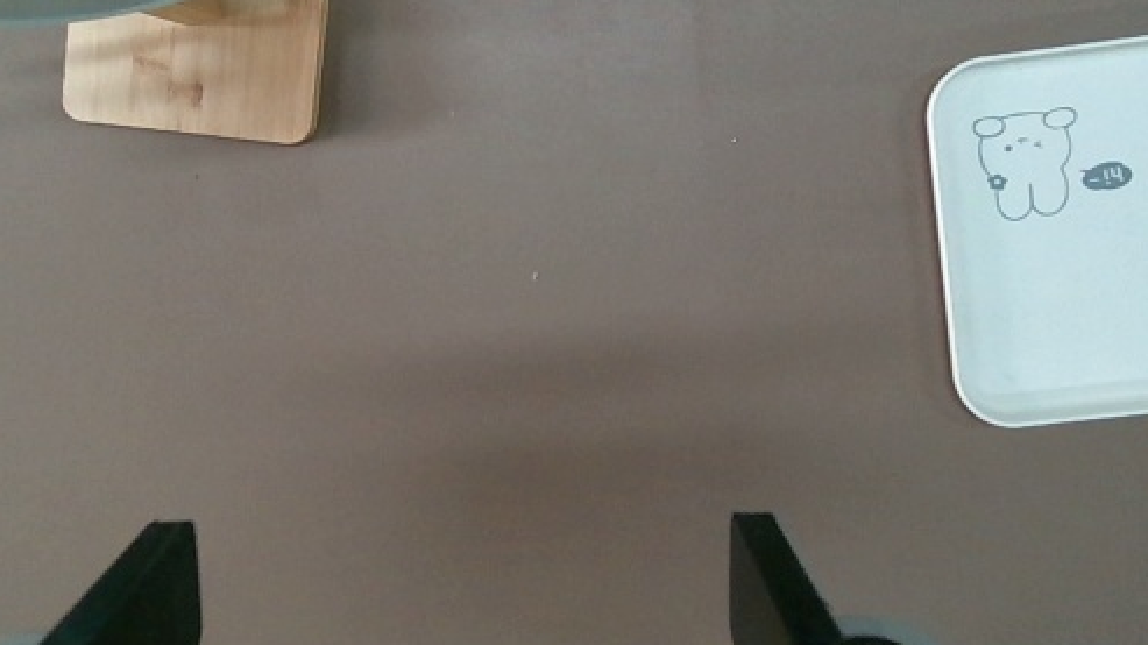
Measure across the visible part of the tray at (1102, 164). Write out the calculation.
True size ~ 22.0 cm
Edges: (1092, 46), (1129, 414)
Size in the image = sqrt((1129 - 1092)**2 + (414 - 46)**2) = 370 px
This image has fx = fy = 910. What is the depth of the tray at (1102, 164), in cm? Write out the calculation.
Distance = focal length * true size / size in the image = 910 * 22.0 / 370 = 54.1 cm
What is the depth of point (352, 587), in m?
0.574
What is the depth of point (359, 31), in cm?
55.6
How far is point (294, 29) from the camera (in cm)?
55.0
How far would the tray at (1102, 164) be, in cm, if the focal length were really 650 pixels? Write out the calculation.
Distance = focal length * true size / size in the image = 650 * 22.0 / 370 = 38.6 cm
